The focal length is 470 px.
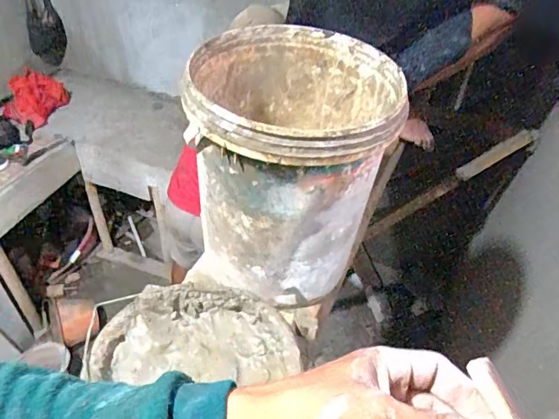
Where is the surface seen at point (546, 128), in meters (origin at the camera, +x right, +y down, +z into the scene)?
(0.766, -0.232, 1.353)

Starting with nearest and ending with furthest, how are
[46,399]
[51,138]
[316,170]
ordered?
[46,399] < [316,170] < [51,138]

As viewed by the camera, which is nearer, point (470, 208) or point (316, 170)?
point (316, 170)

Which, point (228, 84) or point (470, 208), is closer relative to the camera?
point (228, 84)

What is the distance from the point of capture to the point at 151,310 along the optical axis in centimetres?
61.3

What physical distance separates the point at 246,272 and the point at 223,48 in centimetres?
35.0

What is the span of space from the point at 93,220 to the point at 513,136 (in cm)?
213.2

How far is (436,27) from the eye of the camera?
986 mm

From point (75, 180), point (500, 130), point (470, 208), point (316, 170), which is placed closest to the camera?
point (316, 170)

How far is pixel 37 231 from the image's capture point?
261.5cm

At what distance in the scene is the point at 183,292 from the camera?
0.626 meters

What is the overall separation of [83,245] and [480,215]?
2083 mm

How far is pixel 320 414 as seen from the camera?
24.9 cm

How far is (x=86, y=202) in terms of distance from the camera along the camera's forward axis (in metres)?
2.520

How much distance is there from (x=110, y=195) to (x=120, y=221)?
0.650ft

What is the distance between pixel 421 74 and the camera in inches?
42.16

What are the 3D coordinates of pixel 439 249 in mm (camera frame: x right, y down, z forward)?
(538, 134, 1588)

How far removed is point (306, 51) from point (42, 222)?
2.276 metres

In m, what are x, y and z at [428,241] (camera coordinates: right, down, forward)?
(0.503, 0.109, 1.589)

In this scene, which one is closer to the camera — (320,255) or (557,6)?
(320,255)

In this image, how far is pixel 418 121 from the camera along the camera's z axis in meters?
1.255

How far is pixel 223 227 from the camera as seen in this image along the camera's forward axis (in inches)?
28.02

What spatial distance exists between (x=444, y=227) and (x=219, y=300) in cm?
114.0
